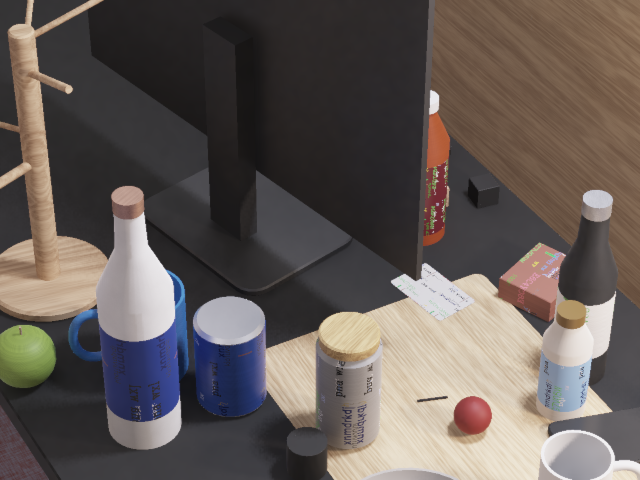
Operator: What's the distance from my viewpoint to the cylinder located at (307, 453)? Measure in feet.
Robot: 6.2 feet
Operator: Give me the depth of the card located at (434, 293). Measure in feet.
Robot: 7.0 feet
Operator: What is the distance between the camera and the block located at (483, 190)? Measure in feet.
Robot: 7.3 feet
